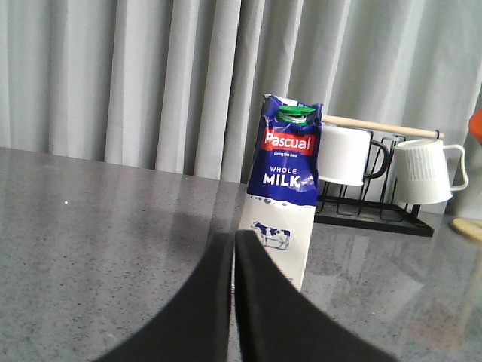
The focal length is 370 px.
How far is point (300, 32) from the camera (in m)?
0.740
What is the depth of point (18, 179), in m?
0.595
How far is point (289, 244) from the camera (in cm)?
36.0
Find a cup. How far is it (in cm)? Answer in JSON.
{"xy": [420, 162], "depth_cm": 61.3}
